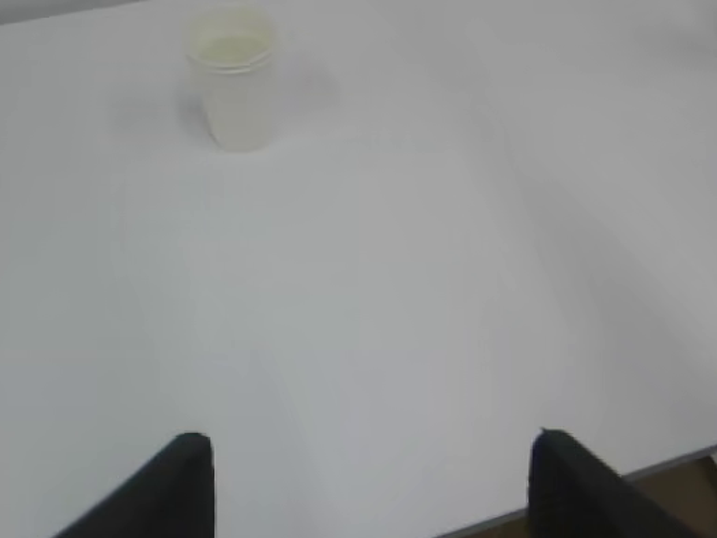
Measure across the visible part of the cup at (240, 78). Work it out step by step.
True span ≈ 5.3 cm
Edge pixels: (195, 78), (272, 78)
Apparent span = 272 - 195 = 77 px
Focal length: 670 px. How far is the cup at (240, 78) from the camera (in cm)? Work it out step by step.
Distance = focal length × true span / apparent span = 670 × 5.3 / 77 = 46.1 cm
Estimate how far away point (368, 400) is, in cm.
40.3
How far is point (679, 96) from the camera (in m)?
0.577
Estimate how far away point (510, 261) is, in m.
0.468
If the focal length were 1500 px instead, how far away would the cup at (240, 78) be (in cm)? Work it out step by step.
Distance = focal length × true span / apparent span = 1500 × 5.3 / 77 = 103.2 cm
